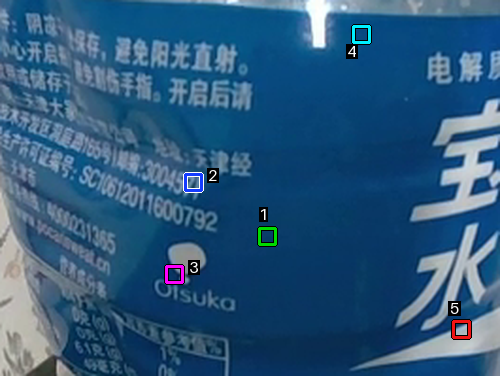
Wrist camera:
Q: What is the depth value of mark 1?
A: 6.1 cm
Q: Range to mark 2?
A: 6.1 cm
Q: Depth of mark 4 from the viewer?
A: 5.8 cm
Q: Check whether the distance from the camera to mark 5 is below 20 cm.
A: Yes
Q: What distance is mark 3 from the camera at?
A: 6.6 cm
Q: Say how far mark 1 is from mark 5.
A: 2.3 cm
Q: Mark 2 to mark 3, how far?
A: 0.9 cm
